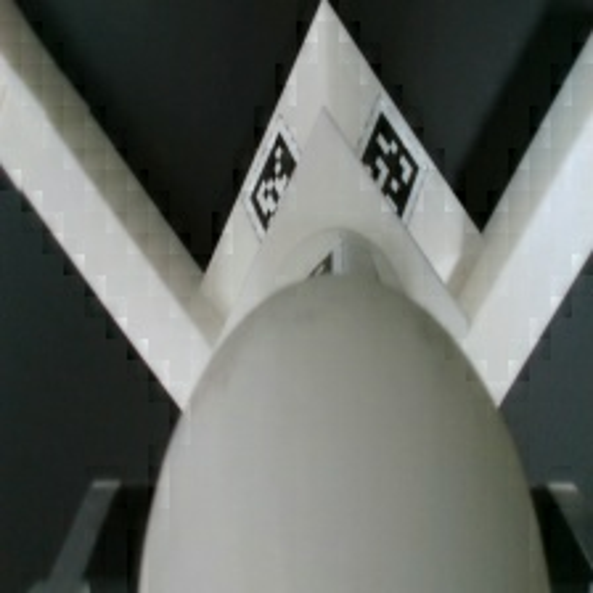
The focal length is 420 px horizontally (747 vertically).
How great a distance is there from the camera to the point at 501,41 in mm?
169

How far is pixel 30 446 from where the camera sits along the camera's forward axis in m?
0.217

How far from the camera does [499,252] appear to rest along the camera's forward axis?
0.520ft

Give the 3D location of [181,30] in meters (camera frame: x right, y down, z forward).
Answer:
(-0.051, -0.063, 0.180)

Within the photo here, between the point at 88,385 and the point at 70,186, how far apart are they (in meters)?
0.070

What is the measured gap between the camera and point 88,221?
163 mm

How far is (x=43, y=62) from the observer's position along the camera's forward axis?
0.179 meters

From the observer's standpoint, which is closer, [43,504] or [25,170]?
[25,170]

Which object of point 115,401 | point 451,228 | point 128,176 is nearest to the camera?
point 451,228

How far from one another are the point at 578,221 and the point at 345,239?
9.0 centimetres

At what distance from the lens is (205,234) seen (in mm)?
192

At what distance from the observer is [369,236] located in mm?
120

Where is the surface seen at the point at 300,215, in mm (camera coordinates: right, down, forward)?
(0, -13, 122)

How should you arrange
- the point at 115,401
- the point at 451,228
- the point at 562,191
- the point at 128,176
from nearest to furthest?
1. the point at 562,191
2. the point at 451,228
3. the point at 128,176
4. the point at 115,401

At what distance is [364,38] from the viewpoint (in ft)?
0.570

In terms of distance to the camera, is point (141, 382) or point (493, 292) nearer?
point (493, 292)

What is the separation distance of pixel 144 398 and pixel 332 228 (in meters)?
0.129

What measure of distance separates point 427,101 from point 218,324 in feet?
0.336

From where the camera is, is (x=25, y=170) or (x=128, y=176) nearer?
(x=25, y=170)

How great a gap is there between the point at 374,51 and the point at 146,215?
105mm

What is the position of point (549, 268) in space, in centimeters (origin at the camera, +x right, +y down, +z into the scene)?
(8.8, -0.5, 14.9)

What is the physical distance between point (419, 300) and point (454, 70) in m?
0.078

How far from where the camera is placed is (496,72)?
171mm
